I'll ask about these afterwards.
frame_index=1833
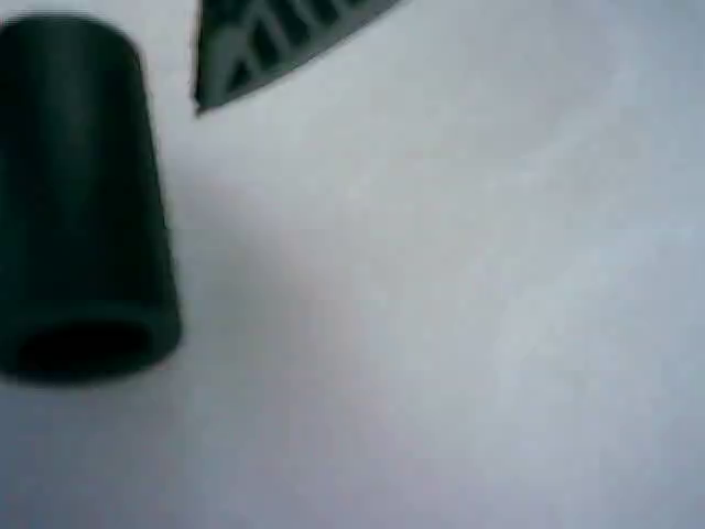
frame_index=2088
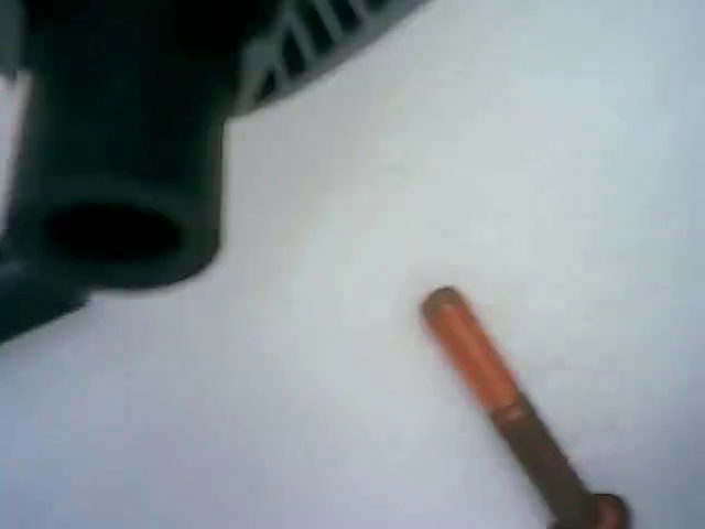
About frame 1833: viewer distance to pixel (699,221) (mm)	150
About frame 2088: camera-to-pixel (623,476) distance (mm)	190
